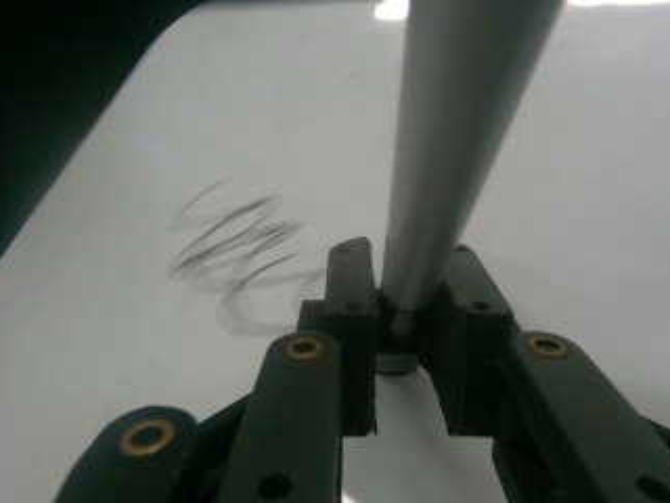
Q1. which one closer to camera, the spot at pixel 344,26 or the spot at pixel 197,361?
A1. The spot at pixel 197,361.

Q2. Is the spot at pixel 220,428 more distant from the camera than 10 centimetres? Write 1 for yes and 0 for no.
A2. 0

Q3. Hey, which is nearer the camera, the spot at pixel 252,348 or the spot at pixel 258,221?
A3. The spot at pixel 252,348.

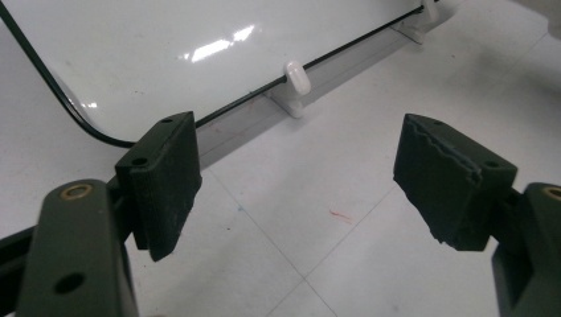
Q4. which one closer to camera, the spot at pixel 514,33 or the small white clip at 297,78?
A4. The small white clip at 297,78.

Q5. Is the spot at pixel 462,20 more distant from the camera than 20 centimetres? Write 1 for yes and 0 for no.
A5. 1

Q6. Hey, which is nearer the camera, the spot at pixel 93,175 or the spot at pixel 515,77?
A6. The spot at pixel 93,175.

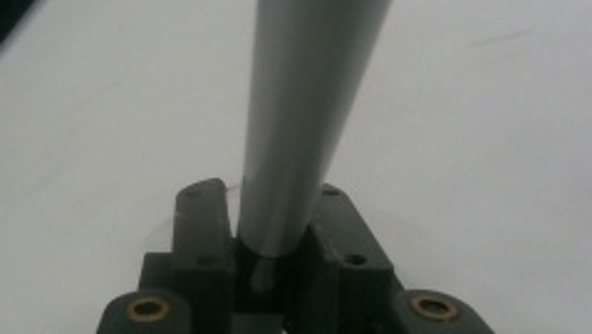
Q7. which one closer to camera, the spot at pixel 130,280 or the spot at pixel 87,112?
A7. The spot at pixel 130,280.

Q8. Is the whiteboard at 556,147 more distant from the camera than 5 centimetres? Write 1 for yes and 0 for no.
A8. 1

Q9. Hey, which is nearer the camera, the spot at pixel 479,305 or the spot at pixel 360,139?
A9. The spot at pixel 479,305.

